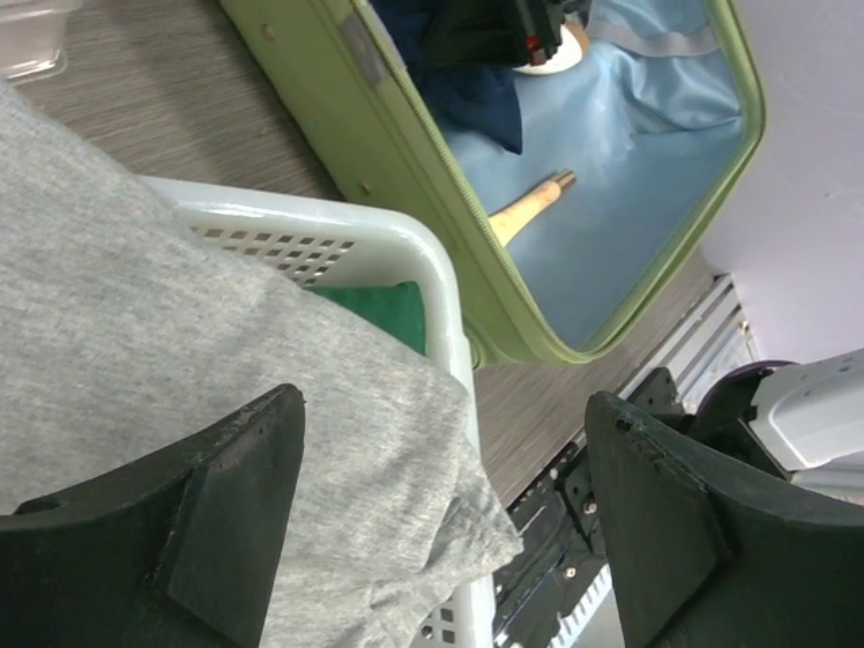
- how far left-right is the grey garment at pixel (x=43, y=269) relative to the hand
Measure in inches. Reply in plain English.
- Centering the tool tip on the grey garment at pixel (x=43, y=269) calls for a sideways translation of 4.3 inches to the left.
- How far in the gripper's pointing direction does the grey garment at pixel (x=43, y=269) lie beyond the fingertips in inches? Reply in plain English.
- The remaining forward travel before the fingers are even with the grey garment at pixel (x=43, y=269) is 1.3 inches.
